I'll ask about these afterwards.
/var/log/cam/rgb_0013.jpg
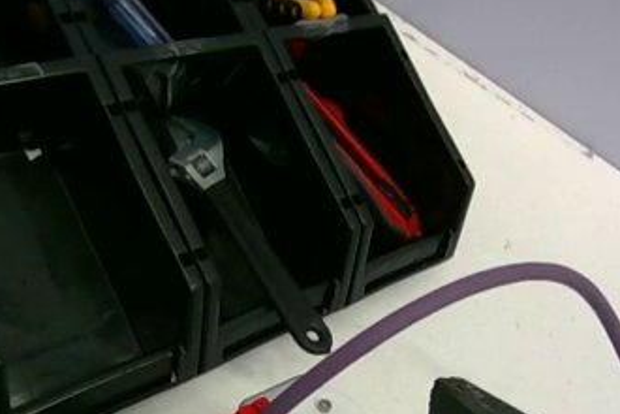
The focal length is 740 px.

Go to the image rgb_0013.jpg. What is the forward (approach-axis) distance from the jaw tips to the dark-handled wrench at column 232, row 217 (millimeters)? Roughly 251mm.
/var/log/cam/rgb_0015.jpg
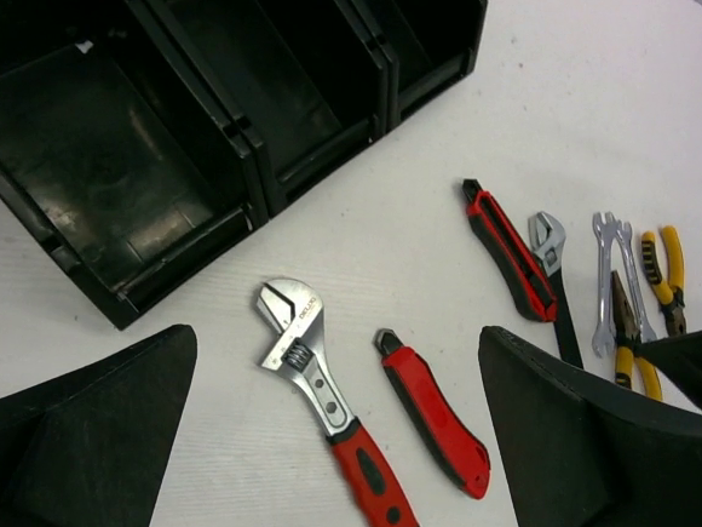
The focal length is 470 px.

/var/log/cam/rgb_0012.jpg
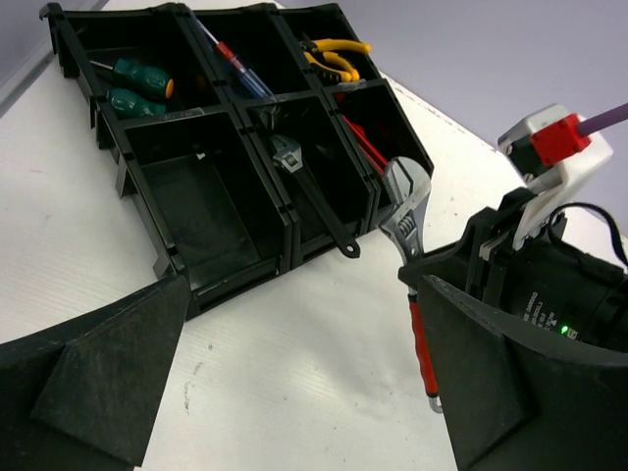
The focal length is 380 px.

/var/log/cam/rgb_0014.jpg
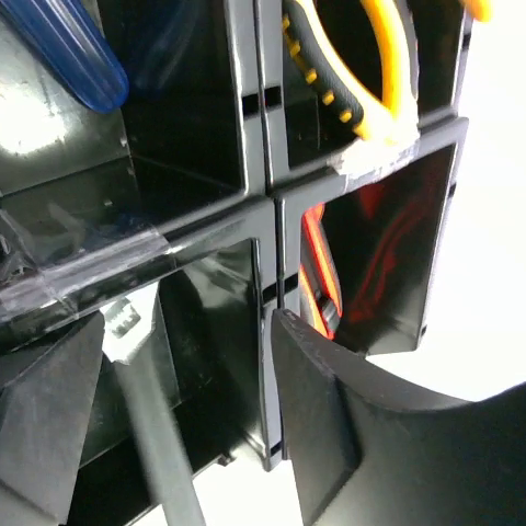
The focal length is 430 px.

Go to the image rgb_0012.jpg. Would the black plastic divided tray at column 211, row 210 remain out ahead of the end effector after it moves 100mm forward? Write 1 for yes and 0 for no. 1
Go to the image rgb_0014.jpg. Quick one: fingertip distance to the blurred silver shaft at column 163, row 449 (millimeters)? Distance is 95mm.
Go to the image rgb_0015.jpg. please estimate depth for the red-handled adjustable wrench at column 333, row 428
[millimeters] Roughly 350mm.
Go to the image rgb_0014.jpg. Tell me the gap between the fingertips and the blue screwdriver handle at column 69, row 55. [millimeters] Around 97mm, I'd say.
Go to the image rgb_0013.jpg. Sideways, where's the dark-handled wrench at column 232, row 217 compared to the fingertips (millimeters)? 3mm to the right, roughly.
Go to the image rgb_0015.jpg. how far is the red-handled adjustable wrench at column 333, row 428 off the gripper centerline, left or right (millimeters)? It's 10mm to the left.
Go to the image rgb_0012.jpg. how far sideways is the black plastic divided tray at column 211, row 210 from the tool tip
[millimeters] Maybe 109mm to the left.
